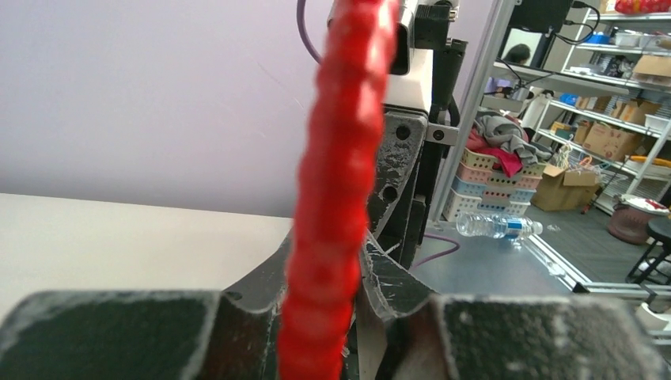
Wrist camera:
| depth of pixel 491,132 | 31.3 in |
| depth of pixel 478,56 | 28.2 in |
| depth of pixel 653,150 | 124.6 in |
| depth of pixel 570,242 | 107.9 in |
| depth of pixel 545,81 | 34.9 in |
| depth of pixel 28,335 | 1.3 in |
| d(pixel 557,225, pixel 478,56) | 115.3 in |
